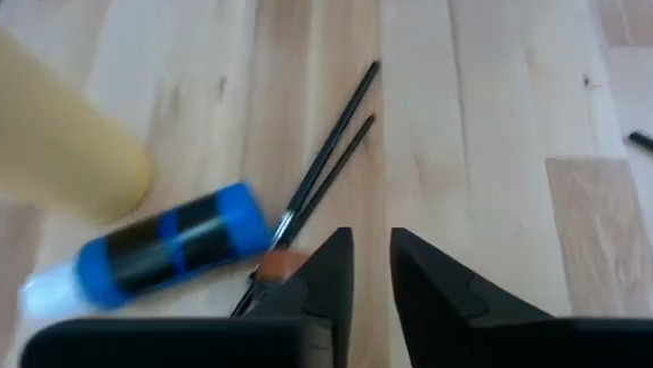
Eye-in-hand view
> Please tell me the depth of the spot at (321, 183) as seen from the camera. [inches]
7.8 inches from the camera.
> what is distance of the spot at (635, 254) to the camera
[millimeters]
Close to 178 millimeters.
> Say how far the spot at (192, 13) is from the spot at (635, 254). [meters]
0.286 meters or so.
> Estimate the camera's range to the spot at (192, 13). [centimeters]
Roughly 23.7 centimeters from the viewpoint.
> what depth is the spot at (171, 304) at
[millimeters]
About 180 millimeters.
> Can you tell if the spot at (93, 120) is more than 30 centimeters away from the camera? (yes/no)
No.
